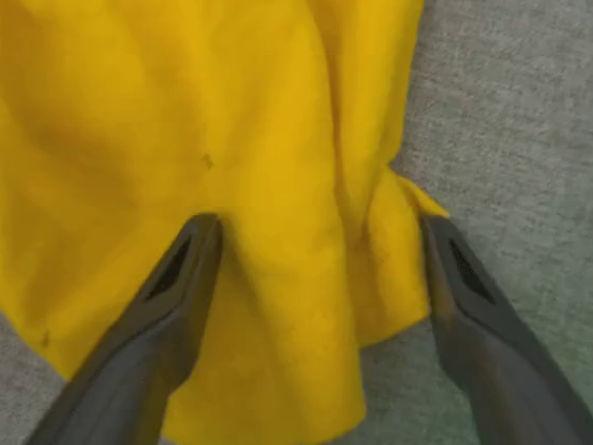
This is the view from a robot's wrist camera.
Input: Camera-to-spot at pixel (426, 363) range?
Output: ~10.0 cm
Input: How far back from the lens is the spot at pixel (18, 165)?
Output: ~9.7 cm
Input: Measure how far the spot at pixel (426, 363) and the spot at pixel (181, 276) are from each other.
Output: ~4.8 cm
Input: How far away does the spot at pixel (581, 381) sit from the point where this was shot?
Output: ~9.7 cm
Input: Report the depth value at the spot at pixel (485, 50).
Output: ~9.9 cm
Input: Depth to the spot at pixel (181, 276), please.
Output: ~8.9 cm
